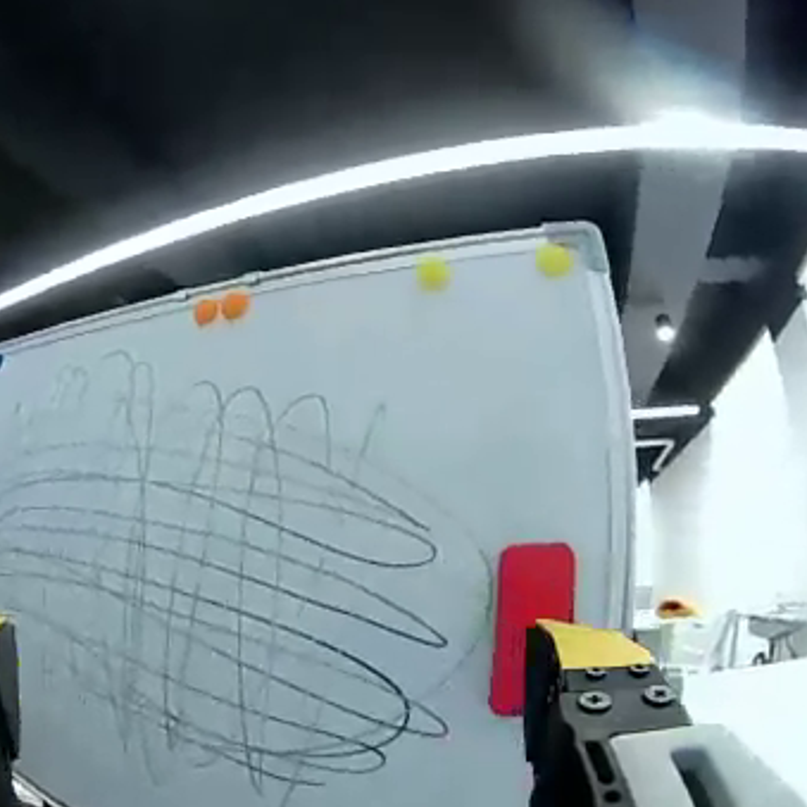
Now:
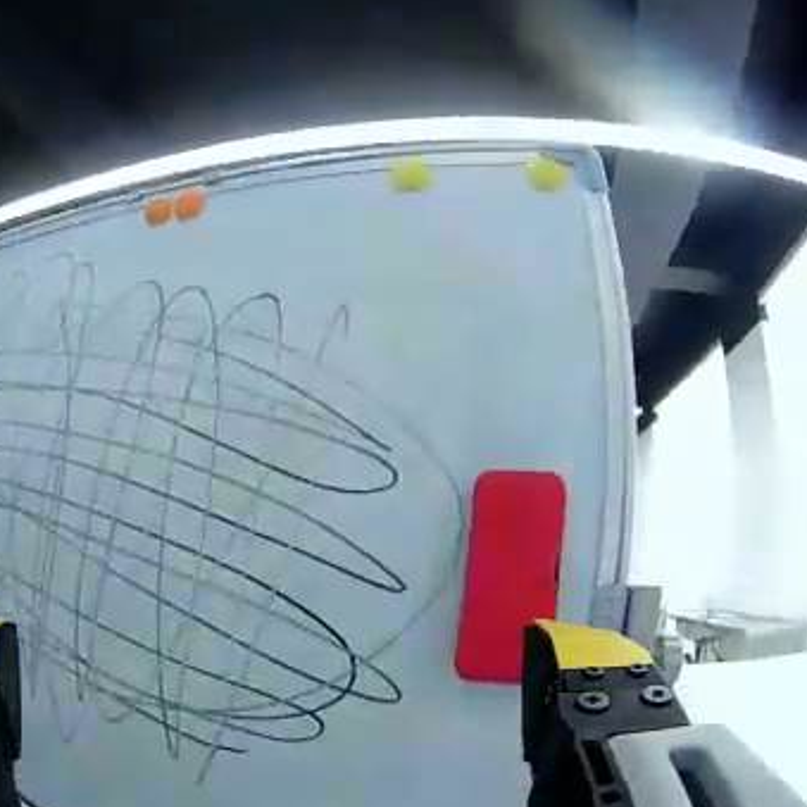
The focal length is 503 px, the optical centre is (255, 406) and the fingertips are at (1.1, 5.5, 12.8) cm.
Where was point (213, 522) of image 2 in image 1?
[283, 596]
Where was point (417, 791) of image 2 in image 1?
out of view
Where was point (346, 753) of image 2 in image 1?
[404, 781]
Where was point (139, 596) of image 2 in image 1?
[221, 660]
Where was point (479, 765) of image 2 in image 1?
[514, 786]
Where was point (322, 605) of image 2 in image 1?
[379, 660]
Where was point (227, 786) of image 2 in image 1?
out of view
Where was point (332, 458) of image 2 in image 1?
[380, 538]
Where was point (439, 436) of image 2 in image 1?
[469, 516]
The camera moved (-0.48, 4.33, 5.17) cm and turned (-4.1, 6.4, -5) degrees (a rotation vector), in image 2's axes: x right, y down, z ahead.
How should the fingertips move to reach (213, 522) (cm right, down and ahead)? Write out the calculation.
In image 1: (283, 596)
Lens distortion: too large to triangulate
Estimated depth: about 32.9 cm
Right of the camera: about -2.9 cm
Down from the camera: about 7.7 cm
From the fingertips = (right, down, depth) - fingertips = (-2.9, 7.7, 32.9) - (1.1, 5.5, 12.8) = (-4.0, 2.2, 20.1) cm
Between the fingers? no
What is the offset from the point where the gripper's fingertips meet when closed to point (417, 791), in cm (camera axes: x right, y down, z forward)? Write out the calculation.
In image 1: out of view, so can't triangulate
Estimated depth: about 22.6 cm
Right of the camera: about 9.8 cm
Down from the camera: about 23.3 cm
From the fingertips = (right, down, depth) - fingertips = (9.8, 23.3, 22.6) - (1.1, 5.5, 12.8) = (8.7, 17.8, 9.8) cm
Between the fingers? no
